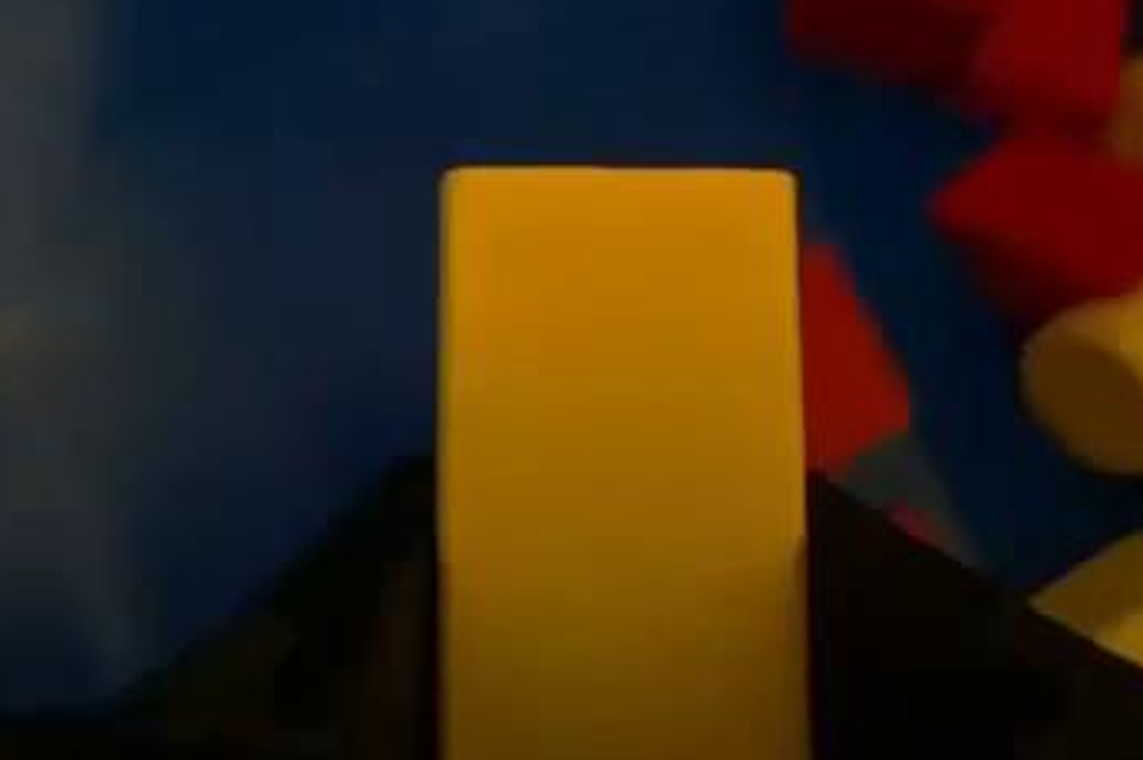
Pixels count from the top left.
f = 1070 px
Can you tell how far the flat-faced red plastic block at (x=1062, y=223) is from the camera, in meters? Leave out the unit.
0.184
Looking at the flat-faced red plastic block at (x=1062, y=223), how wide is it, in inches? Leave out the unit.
1.3
